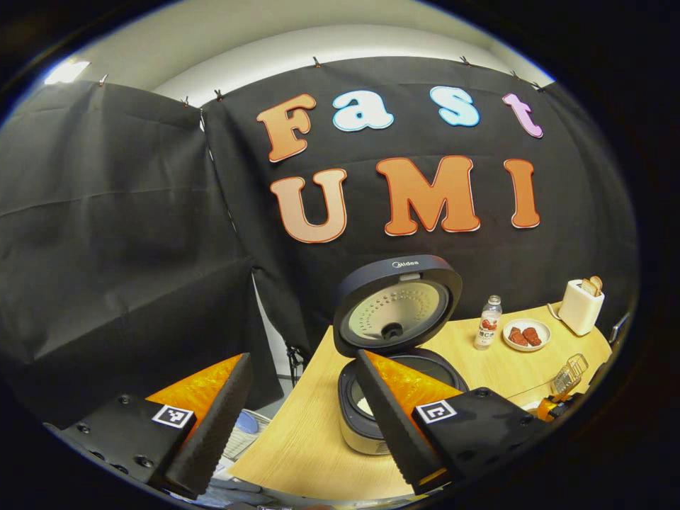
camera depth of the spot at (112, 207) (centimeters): 39.5
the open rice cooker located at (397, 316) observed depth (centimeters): 41.9
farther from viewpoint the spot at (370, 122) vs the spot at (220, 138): spot at (220, 138)
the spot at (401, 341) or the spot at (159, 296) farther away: spot at (159, 296)
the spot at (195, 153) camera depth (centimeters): 82.6
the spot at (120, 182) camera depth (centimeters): 41.8
